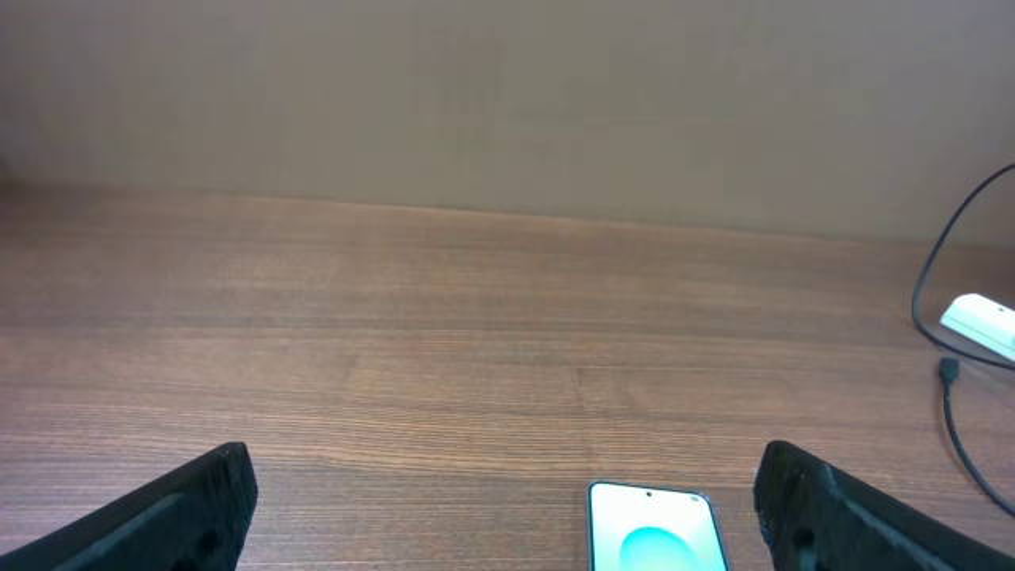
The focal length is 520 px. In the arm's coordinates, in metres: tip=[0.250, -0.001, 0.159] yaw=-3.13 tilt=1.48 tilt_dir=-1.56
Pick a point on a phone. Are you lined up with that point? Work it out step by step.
Phone: at (654, 532)
Spot straight below the gripper: below the picture
Error right in the picture ≈ 0.092 m
Error up in the picture ≈ 0.098 m
Picture right, in the arm's axes = (cos(yaw), sin(yaw)) = (cos(-3.13), sin(-3.13)) = (-1.000, -0.012)
Picture up, in the arm's axes = (-sin(yaw), cos(yaw)) = (0.012, -1.000)
Move = error right × picture right + error up × picture up = 0.092 × (-1.000, -0.012) + 0.098 × (0.012, -1.000) = (-0.091, -0.099) m
Target = tip + move = (0.250, -0.001) + (-0.091, -0.099) = (0.159, -0.100) m
Length of the move = √((-0.091)² + (-0.099)²) = 0.134 m
Lined up (within 0.02 m)? 0.134 ≥ 0.02, so no
